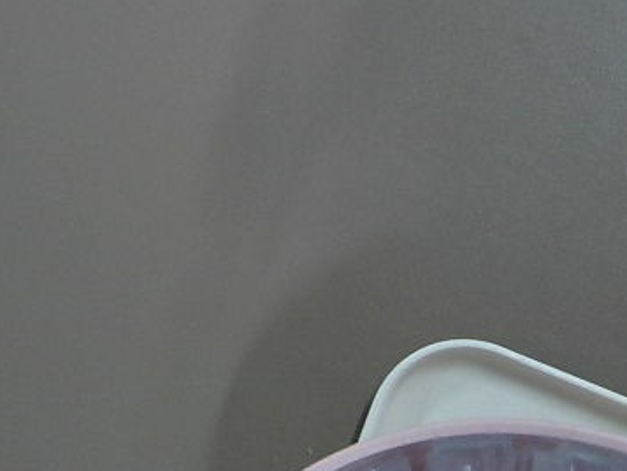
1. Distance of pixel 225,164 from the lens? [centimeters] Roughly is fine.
33cm.
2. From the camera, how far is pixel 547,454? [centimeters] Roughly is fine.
22cm.
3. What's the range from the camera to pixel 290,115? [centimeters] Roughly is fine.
32cm.
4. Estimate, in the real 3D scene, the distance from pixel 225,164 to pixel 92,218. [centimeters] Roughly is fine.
6cm.
